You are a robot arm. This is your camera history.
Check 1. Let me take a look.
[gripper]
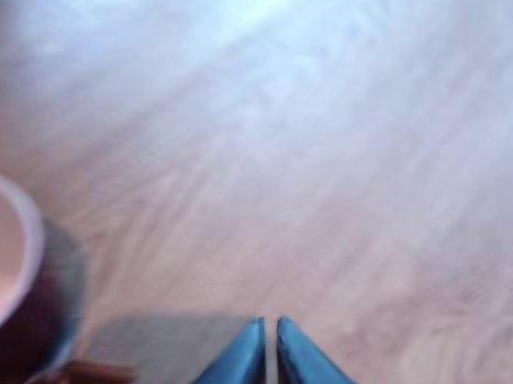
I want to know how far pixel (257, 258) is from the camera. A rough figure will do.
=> Approx. 284 mm.
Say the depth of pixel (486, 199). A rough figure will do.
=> Approx. 319 mm.
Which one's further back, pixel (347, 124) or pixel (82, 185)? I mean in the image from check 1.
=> Pixel (347, 124).
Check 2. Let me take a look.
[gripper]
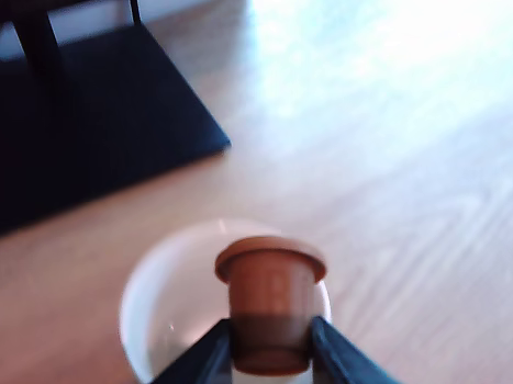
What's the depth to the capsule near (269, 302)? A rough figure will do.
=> Approx. 117 mm.
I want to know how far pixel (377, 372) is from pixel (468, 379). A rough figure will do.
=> Approx. 195 mm.
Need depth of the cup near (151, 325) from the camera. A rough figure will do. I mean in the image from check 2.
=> Approx. 208 mm.
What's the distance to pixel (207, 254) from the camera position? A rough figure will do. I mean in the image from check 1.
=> Approx. 284 mm.
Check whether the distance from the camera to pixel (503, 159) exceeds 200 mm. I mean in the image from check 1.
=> Yes.
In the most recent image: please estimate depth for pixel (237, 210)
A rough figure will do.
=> Approx. 337 mm.
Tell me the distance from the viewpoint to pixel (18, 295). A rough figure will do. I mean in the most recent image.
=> Approx. 291 mm.
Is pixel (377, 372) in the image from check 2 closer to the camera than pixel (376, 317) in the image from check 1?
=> Yes.
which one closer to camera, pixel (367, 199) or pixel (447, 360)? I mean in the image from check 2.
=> Pixel (447, 360).
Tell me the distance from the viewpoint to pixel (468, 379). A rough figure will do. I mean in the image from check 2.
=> Approx. 260 mm.
